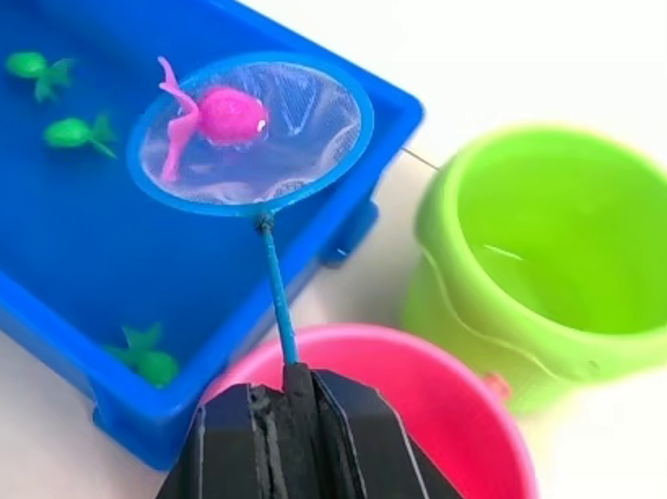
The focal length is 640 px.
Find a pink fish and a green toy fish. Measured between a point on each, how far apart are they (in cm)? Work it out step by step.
Pink fish: pixel (228, 116), depth: about 20.8 cm
Green toy fish: pixel (70, 132), depth: about 31.7 cm
Offset in the image plane: about 8.8 cm
Depth offset = 31.7 - 20.8 = 10.9 cm
Total distance = sqrt(offset in the image plane^2 + depth offset^2) = sqrt(8.8^2 + 10.9^2) = 14.0 cm
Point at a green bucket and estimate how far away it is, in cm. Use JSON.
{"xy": [565, 275], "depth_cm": 30.2}
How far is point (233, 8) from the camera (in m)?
0.29
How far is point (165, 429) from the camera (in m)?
0.22
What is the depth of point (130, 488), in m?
0.26
